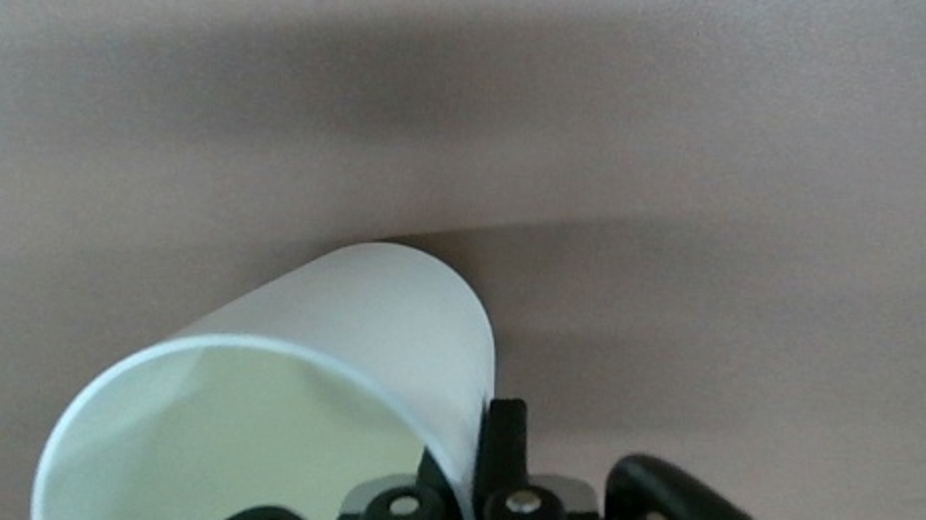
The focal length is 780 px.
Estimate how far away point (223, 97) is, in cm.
19.3
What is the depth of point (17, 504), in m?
0.219
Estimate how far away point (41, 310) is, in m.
0.207
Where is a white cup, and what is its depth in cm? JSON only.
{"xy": [314, 388], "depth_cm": 20.4}
